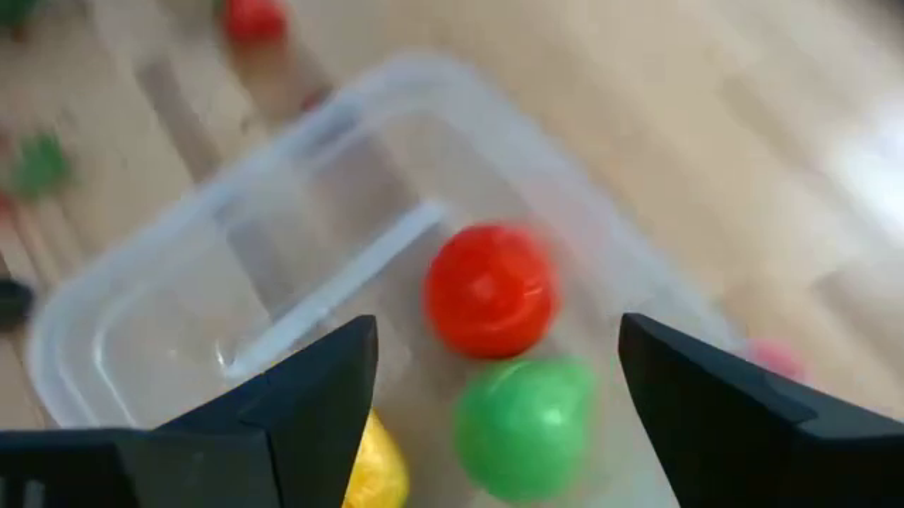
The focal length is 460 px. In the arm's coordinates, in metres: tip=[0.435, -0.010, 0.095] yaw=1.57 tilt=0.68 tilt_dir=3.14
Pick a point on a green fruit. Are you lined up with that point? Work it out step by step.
Green fruit: at (528, 402)
Where the gripper would land if it went straight down: (486, 363)
Error right in the picture ~ 0.013 m
Error up in the picture ~ -0.015 m
Picture right, in the arm's axes = (cos(yaw), sin(yaw)) = (cos(1.57), sin(1.57)) = (0.001, 1.000)
Picture up, in the arm's axes = (-sin(yaw), cos(yaw)) = (-1.000, 0.001)
Move = error right * picture right + error up * picture up = 0.013 * (0.001, 1.000) + (-0.015) * (-1.000, 0.001) = (0.015, 0.013) m
New position = tip + move = (0.435, -0.010) + (0.015, 0.013) = (0.450, 0.003) m
Length of the move = sqrt(0.015**2 + 0.013**2) = 0.01985 m
Lined up (within 0.02 m)? 0.01985 < 0.02, so yes
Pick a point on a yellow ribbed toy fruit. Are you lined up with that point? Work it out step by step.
Yellow ribbed toy fruit: at (377, 484)
Where the gripper would land if it went straight down: (486, 363)
Error right in the picture ~ -0.038 m
Error up in the picture ~ -0.041 m
Picture right, in the arm's axes = (cos(yaw), sin(yaw)) = (cos(1.57), sin(1.57)) = (0.001, 1.000)
Picture up, in the arm's axes = (-sin(yaw), cos(yaw)) = (-1.000, 0.001)
Move = error right * picture right + error up * picture up = -0.038 * (0.001, 1.000) + (-0.041) * (-1.000, 0.001) = (0.041, -0.038) m
New position = tip + move = (0.435, -0.010) + (0.041, -0.038) = (0.476, -0.048) m
Length of the move = sqrt(0.041**2 + (-0.038)**2) = 0.056 m
Lined up (within 0.02 m)? 0.056 >= 0.02, so no
